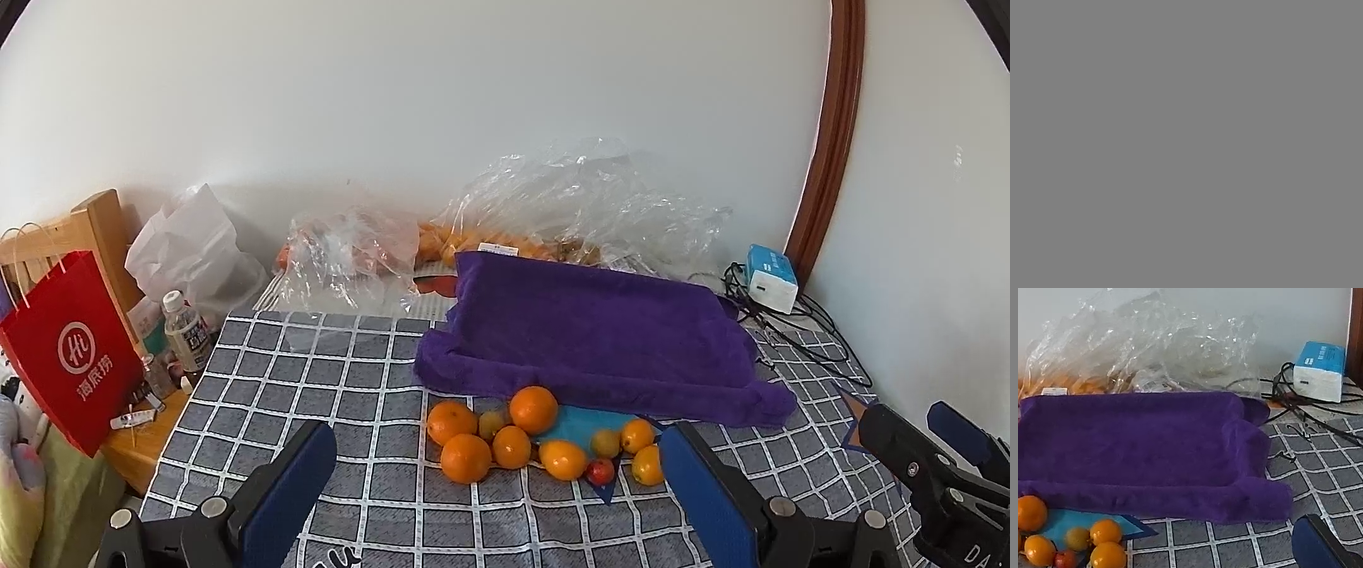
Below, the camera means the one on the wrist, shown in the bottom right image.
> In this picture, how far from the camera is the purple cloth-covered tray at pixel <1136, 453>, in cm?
45
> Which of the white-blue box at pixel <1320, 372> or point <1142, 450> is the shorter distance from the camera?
point <1142, 450>
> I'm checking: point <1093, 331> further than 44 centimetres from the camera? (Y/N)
Y.
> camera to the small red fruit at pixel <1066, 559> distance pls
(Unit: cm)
29
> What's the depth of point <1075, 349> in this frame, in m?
0.57
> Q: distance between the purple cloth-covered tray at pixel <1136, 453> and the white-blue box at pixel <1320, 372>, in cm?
33
